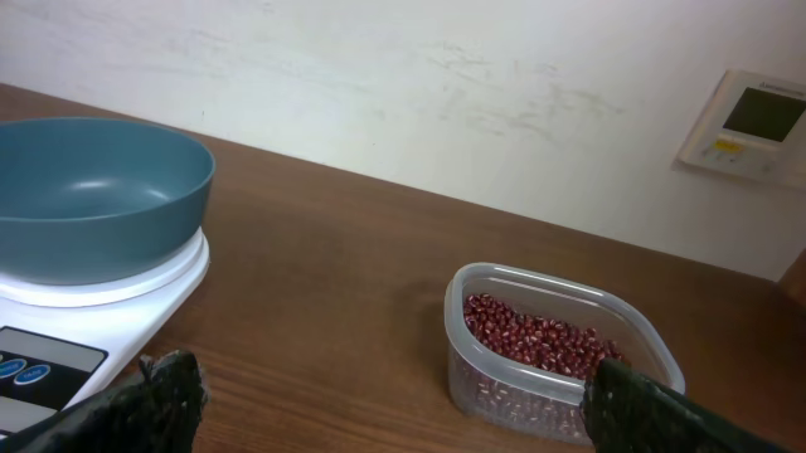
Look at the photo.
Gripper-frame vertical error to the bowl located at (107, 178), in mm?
Shift 37 millimetres down.
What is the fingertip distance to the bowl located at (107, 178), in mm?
My estimate: 369 millimetres.
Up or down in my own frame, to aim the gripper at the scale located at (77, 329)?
It's down in the gripper's frame.
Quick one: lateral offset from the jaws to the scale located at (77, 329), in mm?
207 millimetres to the left.
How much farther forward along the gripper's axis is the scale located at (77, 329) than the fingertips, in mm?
135 millimetres.
